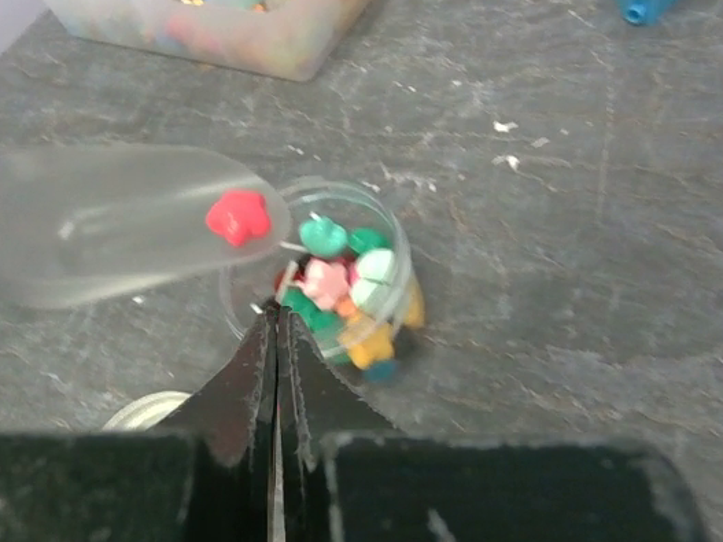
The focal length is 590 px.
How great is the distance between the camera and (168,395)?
29.3cm

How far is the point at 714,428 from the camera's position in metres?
0.234

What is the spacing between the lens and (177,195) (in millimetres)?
211

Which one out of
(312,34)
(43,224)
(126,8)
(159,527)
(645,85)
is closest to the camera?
(159,527)

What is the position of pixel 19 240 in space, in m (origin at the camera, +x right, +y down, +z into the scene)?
(-0.114, -0.010, 0.184)

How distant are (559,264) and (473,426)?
3.33 inches

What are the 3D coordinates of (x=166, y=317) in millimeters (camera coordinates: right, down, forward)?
(-110, 26, 323)

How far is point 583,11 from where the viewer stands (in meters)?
0.358

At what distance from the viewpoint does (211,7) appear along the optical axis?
370 millimetres

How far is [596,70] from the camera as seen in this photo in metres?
0.334

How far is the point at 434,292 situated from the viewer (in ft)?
0.954

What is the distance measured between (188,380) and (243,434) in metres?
0.239

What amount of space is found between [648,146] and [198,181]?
0.217m

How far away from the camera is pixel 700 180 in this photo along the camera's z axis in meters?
0.286

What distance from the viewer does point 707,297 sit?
25.9 centimetres

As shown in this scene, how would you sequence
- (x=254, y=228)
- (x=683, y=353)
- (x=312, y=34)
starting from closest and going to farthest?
(x=254, y=228) → (x=683, y=353) → (x=312, y=34)

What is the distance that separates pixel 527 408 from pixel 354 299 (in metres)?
0.083

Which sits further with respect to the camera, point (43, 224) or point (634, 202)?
point (634, 202)

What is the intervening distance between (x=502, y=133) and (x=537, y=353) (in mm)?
126

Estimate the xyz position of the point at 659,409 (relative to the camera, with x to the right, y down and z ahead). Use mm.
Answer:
(112, 53, 242)

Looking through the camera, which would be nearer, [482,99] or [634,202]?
[634,202]

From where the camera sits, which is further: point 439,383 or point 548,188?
point 548,188

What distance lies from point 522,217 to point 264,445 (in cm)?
24.9
